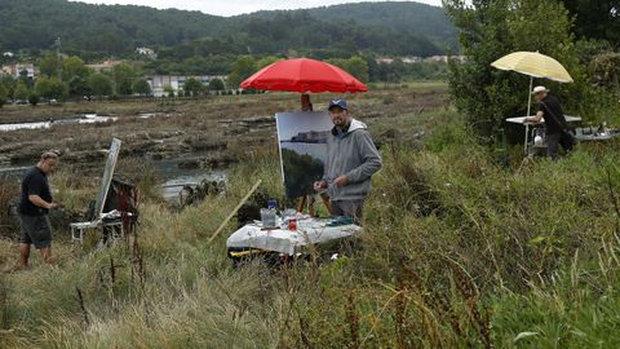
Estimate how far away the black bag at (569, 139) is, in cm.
923.4
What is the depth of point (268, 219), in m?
6.02
